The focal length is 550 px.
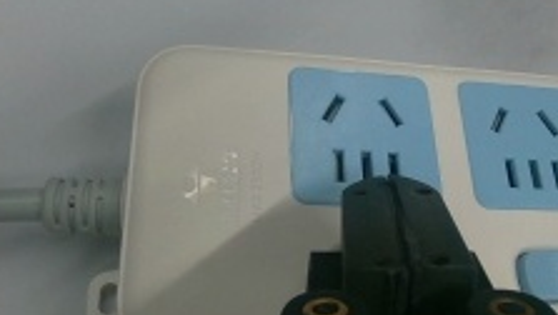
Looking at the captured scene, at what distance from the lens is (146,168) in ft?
0.38

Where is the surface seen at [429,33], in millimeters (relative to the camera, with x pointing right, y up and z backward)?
(51, 41, -180)

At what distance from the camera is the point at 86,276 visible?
0.13m

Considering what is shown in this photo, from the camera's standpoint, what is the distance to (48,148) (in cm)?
14.6

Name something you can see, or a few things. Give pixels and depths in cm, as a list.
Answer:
- power strip (206, 276): 10.7 cm

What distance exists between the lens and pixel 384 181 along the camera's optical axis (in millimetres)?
102

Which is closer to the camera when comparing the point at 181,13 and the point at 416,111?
the point at 416,111

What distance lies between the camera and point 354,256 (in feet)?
0.26

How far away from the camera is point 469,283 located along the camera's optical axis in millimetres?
73

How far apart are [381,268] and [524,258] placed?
58 millimetres

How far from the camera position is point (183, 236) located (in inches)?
4.30

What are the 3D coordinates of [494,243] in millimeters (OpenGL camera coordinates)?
(48, -19, -117)

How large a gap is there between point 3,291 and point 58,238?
0.02 m

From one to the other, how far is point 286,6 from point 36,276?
0.11 metres

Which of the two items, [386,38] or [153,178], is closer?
[153,178]

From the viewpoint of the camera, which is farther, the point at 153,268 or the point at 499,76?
the point at 499,76

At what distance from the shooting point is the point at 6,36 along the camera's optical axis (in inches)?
6.24

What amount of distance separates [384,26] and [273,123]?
0.08 metres
